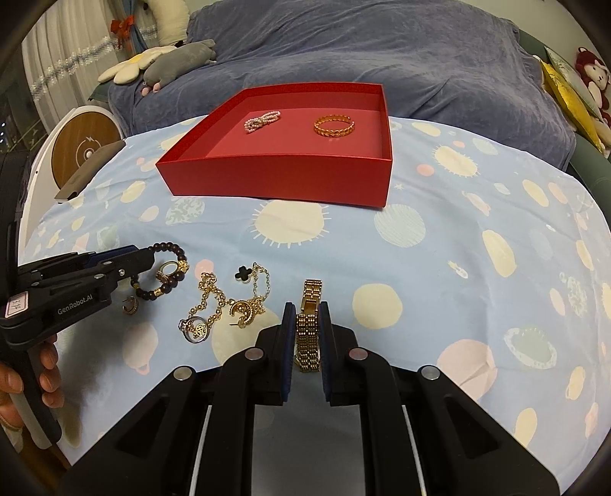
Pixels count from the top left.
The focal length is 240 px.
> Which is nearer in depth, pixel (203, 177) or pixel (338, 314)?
Between pixel (203, 177) and pixel (338, 314), the one more in the foreground is pixel (338, 314).
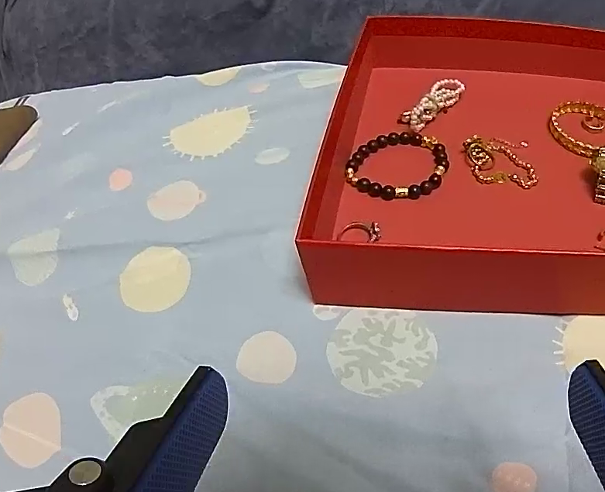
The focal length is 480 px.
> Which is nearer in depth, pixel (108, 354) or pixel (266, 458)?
Between pixel (108, 354) and pixel (266, 458), the one more in the foreground is pixel (266, 458).
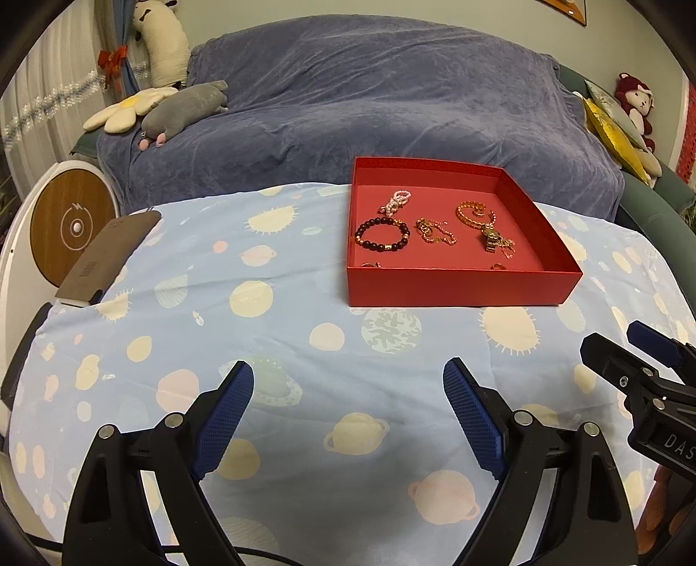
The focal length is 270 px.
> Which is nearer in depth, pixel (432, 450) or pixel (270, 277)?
Between pixel (432, 450) and pixel (270, 277), the one more in the foreground is pixel (432, 450).
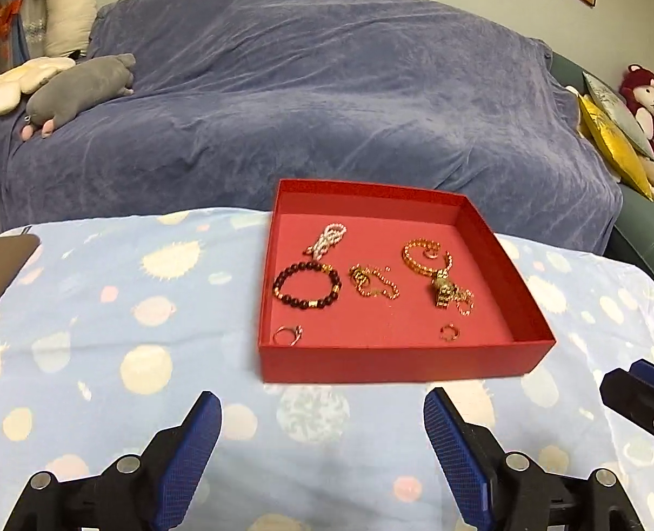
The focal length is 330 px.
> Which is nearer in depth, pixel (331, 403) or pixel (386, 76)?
Between pixel (331, 403) and pixel (386, 76), the one more in the foreground is pixel (331, 403).
